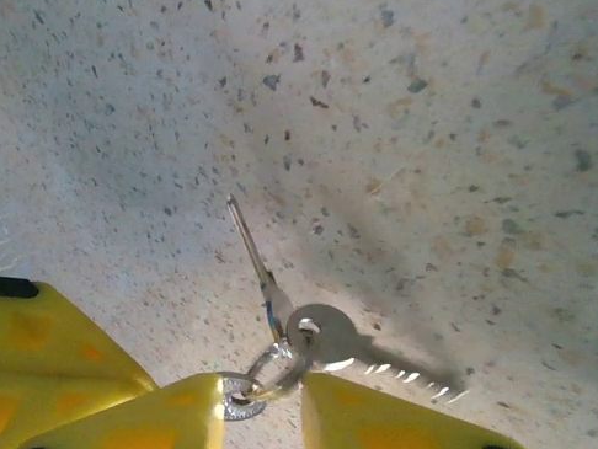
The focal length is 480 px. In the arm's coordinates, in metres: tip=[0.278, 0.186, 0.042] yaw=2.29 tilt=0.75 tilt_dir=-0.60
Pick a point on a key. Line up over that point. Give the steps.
Key: pixel (334, 342)
Where the gripper would land: (359, 299)
Error right in the picture ≈ -0.001 m
Error up in the picture ≈ -0.009 m
Picture right, in the arm's axes = (cos(yaw), sin(yaw)) = (cos(2.29), sin(2.29)) = (-0.659, 0.752)
Picture up, in the arm's axes = (-sin(yaw), cos(yaw)) = (-0.752, -0.659)
Move = error right · picture right + error up · picture up = -0.001 · (-0.659, 0.752) + (-0.009) · (-0.752, -0.659) = (0.007, 0.005) m
New position = tip + move = (0.278, 0.186) + (0.007, 0.005) = (0.285, 0.191) m
Length of the move = √(0.007² + 0.005²) = 0.009 m
Lined up before moving (within 0.02 m)? 0.009 < 0.02, so yes
